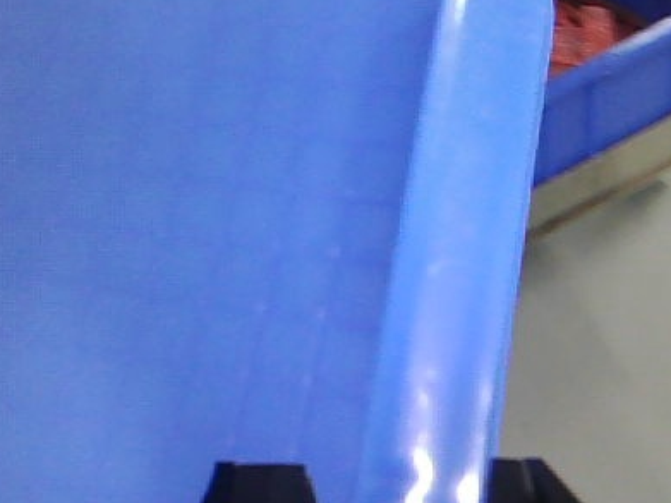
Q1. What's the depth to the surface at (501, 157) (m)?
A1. 0.158 metres

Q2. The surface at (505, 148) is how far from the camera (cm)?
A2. 15.9 centimetres

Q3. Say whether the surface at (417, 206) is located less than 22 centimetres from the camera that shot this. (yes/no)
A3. yes

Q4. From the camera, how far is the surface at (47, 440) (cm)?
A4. 26.6 centimetres

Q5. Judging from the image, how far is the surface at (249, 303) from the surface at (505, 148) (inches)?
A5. 5.4 inches

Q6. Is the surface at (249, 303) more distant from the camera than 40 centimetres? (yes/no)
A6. no

